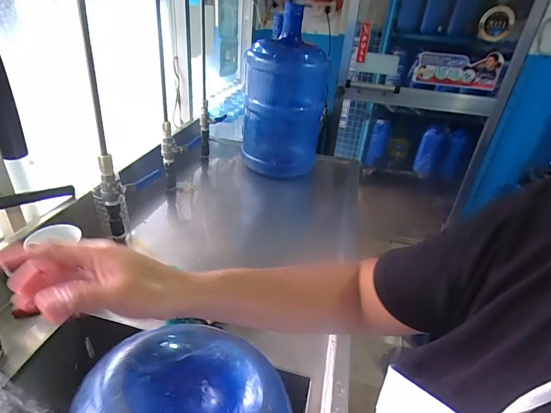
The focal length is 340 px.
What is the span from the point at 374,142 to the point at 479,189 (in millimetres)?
722

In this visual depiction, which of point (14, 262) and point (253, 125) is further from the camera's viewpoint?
point (253, 125)

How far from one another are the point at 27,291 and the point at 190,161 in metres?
0.968

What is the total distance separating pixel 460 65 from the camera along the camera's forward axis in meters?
1.805

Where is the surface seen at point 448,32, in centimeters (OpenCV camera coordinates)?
(119.4, -120.4, 234.1)

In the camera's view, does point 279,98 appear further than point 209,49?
No

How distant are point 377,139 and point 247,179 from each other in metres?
1.644

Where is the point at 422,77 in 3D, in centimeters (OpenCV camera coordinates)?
(80.9, -71.3, 187.2)

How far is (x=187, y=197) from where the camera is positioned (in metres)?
1.002

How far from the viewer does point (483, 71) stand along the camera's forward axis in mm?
1774

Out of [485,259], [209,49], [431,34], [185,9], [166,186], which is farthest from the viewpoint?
[431,34]

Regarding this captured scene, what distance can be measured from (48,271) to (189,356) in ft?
0.765

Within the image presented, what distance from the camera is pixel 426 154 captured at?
2092mm

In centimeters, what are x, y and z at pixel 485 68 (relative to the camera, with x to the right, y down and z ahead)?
(109.5, -71.7, 177.0)

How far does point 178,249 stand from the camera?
0.752 metres

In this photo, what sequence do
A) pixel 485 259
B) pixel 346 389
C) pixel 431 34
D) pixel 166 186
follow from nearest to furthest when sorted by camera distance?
1. pixel 485 259
2. pixel 346 389
3. pixel 166 186
4. pixel 431 34

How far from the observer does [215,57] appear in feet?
4.422

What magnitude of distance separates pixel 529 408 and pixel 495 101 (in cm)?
203.6

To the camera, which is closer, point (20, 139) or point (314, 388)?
point (20, 139)

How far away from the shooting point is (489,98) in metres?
1.813

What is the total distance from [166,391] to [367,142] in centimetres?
226.3

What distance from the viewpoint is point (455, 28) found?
2318 mm

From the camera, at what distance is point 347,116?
8.622 feet
